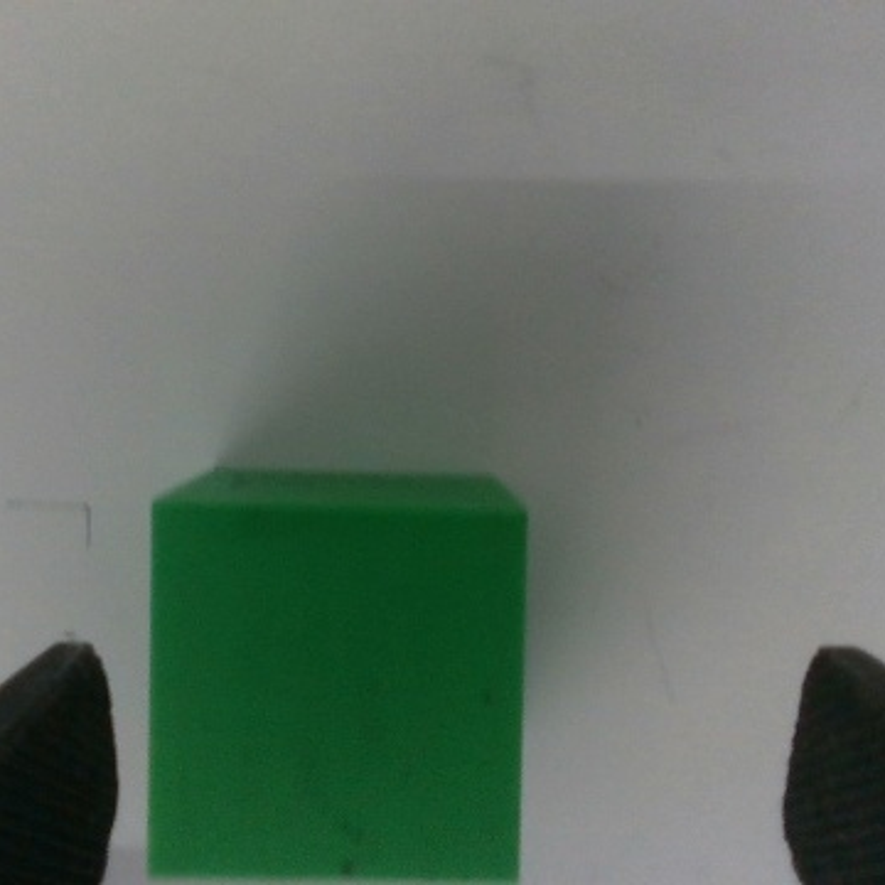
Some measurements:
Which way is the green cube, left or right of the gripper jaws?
left

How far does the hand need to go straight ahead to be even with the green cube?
26 mm

